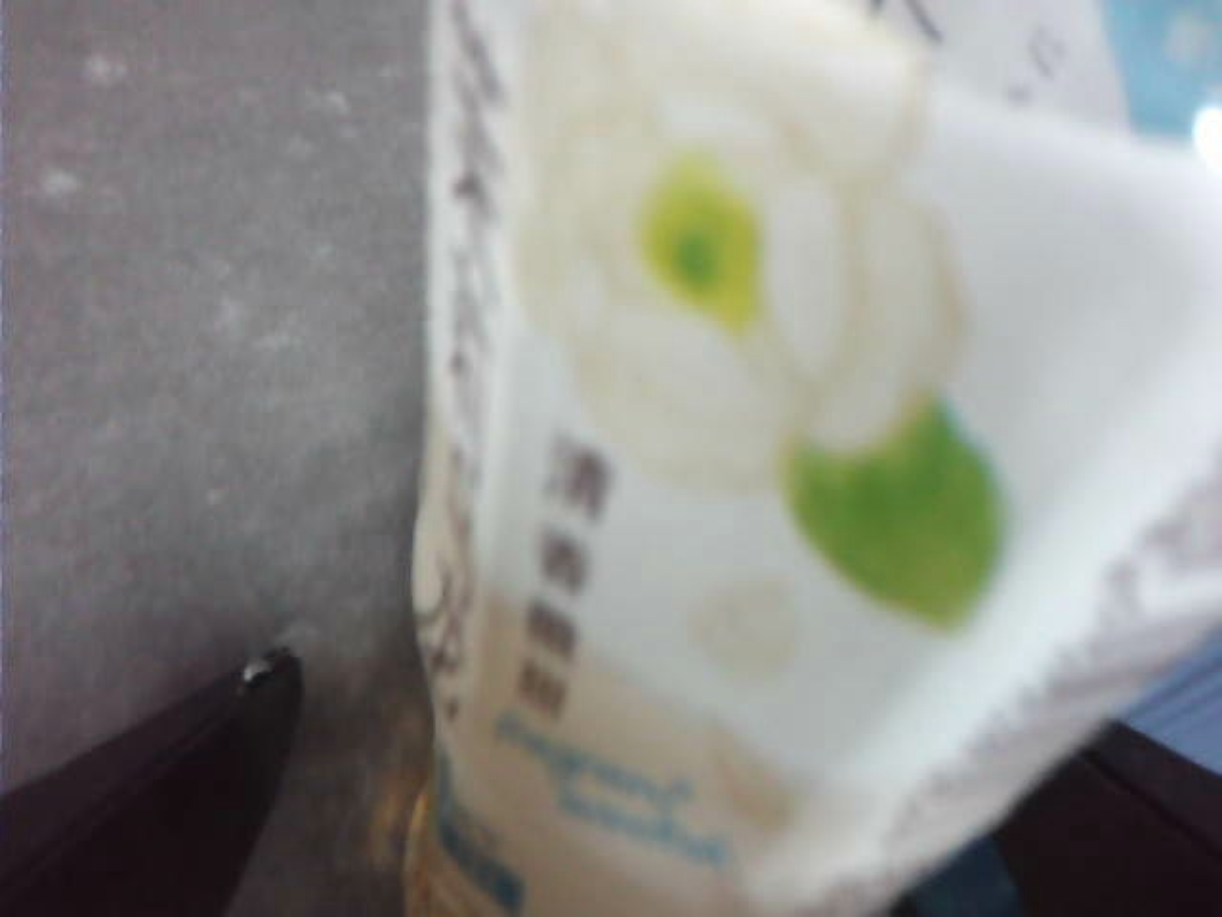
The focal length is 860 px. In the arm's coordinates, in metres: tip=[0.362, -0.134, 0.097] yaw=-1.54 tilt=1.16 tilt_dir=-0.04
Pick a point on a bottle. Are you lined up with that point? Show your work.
Bottle: at (764, 478)
Spot straight below the gripper: (631, 667)
Offset right in the image ≈ 0.013 m
Offset up in the image ≈ 0.012 m
Image right, in the arm's axes = (cos(yaw), sin(yaw)) = (cos(-1.54), sin(-1.54)) = (0.031, -1.000)
Image up, in the arm's axes = (-sin(yaw), cos(yaw)) = (1.000, 0.031)
Move = offset right × image right + offset up × image up = 0.013 × (0.031, -1.000) + 0.012 × (1.000, 0.031) = (0.012, -0.013) m
Target = tip + move = (0.362, -0.134) + (0.012, -0.013) = (0.374, -0.147) m
Distance to move = √(0.012² + (-0.013)²) = 0.018 m
Lined up (within 0.02 m)? 0.018 < 0.02, so yes
